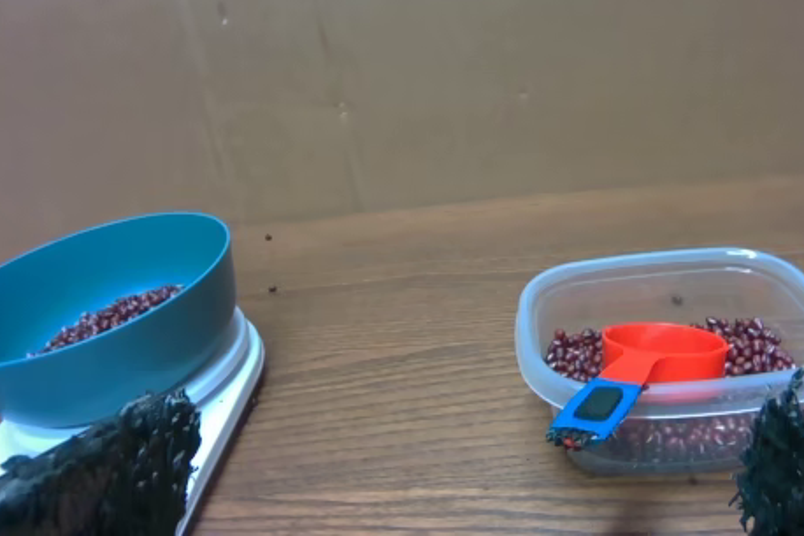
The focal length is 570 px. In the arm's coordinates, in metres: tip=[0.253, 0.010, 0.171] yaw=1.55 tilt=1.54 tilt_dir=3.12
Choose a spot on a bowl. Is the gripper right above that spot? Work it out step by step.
Bowl: at (83, 317)
Going straight down, the gripper lands: below the image
Gap right in the image ≈ -0.296 m
Gap up in the image ≈ 0.254 m
Image right, in the arm's axes = (cos(yaw), sin(yaw)) = (cos(1.55), sin(1.55)) = (0.021, 1.000)
Image up, in the arm's axes = (-sin(yaw), cos(yaw)) = (-1.000, 0.021)
Move = gap right × image right + gap up × image up = -0.296 × (0.021, 1.000) + 0.254 × (-1.000, 0.021) = (-0.260, -0.291) m
Target = tip + move = (0.253, 0.010) + (-0.260, -0.291) = (-0.007, -0.281) m
Distance to move = √((-0.260)² + (-0.291)²) = 0.390 m
Lined up (within 0.02 m)? 0.390 ≥ 0.02, so no
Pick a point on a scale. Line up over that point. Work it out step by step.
Scale: at (222, 387)
Going straight down, the gripper lands: below the image
Gap right in the image ≈ -0.180 m
Gap up in the image ≈ 0.200 m
Image right, in the arm's axes = (cos(yaw), sin(yaw)) = (cos(1.55), sin(1.55)) = (0.021, 1.000)
Image up, in the arm's axes = (-sin(yaw), cos(yaw)) = (-1.000, 0.021)
Move = gap right × image right + gap up × image up = -0.180 × (0.021, 1.000) + 0.200 × (-1.000, 0.021) = (-0.204, -0.176) m
Target = tip + move = (0.253, 0.010) + (-0.204, -0.176) = (0.049, -0.166) m
Distance to move = √((-0.204)² + (-0.176)²) = 0.269 m
Lined up before moving (within 0.02 m)? 0.269 ≥ 0.02, so no
